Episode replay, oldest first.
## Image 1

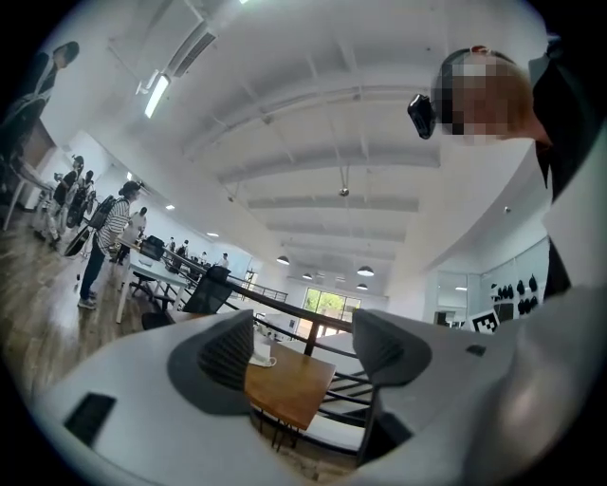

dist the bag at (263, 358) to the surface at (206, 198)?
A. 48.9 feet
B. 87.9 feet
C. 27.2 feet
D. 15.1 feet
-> D
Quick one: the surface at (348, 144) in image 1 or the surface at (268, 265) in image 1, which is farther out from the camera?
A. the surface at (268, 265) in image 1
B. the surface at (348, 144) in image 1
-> A
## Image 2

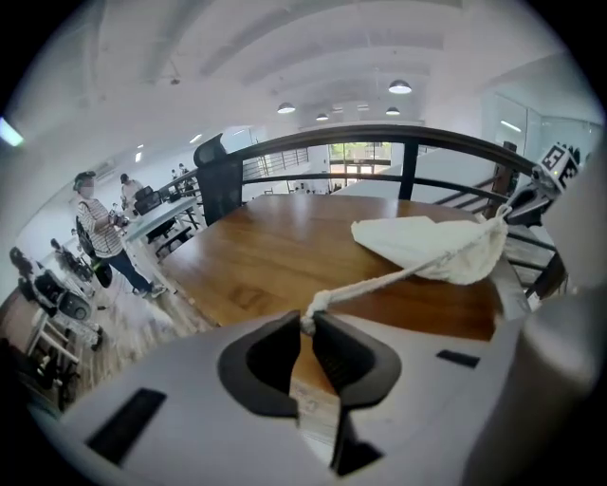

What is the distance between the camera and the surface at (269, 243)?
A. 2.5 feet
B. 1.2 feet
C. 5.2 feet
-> B
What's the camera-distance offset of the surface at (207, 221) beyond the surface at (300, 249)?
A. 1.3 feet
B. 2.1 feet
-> B
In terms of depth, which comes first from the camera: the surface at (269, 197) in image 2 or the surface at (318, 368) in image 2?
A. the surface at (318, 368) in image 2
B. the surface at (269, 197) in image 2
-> A
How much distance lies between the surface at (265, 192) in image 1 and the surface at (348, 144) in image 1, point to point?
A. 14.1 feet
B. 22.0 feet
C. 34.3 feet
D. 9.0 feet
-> D
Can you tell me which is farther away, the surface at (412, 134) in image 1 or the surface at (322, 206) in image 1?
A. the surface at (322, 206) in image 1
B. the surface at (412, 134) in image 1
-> A
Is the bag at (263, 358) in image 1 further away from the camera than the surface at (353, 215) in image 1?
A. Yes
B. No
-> B
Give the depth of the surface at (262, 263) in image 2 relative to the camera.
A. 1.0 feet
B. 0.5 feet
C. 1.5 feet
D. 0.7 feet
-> A
